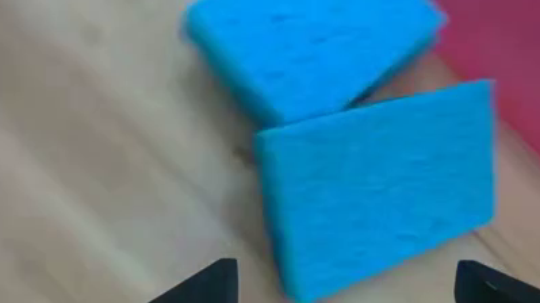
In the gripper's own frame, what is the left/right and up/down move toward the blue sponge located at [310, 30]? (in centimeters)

Shift 0.9 cm left and 5.9 cm up.

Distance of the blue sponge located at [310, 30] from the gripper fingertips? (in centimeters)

About 10.5 cm straight-line.

